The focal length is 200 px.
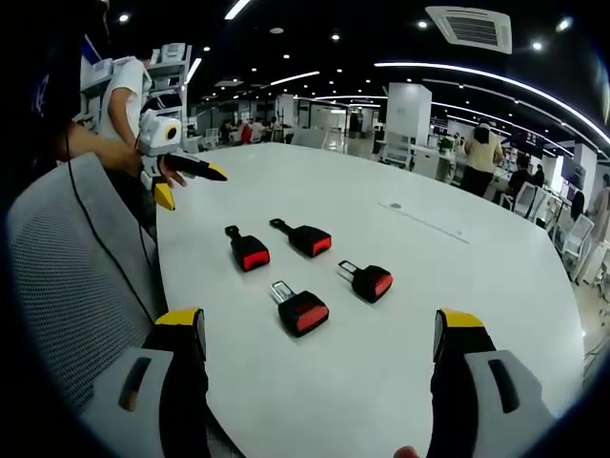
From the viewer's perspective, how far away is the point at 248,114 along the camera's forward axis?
5.852m

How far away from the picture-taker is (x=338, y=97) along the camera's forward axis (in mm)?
5553

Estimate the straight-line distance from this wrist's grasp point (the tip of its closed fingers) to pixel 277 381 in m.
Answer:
0.117

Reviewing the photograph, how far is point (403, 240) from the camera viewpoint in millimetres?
447

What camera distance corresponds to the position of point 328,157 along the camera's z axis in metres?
1.254

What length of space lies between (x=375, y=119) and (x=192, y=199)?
19.444 feet

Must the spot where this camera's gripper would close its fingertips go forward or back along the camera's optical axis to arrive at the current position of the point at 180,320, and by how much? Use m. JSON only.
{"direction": "back", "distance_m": 0.041}

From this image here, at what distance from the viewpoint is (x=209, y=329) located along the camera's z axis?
0.215m

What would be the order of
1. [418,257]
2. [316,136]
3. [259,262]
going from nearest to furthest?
1. [259,262]
2. [418,257]
3. [316,136]

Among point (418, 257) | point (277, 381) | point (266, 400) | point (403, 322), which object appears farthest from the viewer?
point (418, 257)

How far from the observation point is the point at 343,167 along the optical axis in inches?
41.26

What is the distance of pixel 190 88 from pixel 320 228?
22.665ft

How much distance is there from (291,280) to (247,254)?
82mm

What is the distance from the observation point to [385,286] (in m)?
0.284

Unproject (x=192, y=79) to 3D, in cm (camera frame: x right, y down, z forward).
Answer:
(-344.5, -428.0, 387.3)

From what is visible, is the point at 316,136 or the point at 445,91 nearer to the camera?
the point at 316,136

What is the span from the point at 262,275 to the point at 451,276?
14.34 inches

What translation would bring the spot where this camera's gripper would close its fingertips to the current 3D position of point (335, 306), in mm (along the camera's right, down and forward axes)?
(29, 49, 147)

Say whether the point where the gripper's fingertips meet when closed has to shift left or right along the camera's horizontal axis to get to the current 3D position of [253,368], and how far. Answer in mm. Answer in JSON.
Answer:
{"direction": "left", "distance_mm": 69}

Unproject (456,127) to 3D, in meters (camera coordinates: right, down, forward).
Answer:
(4.597, -3.223, 4.653)

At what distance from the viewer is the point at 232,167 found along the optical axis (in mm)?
983

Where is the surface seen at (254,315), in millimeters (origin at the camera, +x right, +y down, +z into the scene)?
(-78, 117, 248)

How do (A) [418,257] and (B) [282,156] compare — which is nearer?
(A) [418,257]

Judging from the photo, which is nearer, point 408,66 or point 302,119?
point 408,66

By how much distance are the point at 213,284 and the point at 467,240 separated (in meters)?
0.641

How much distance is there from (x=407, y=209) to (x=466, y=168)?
86.27 inches

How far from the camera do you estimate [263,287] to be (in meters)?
0.297
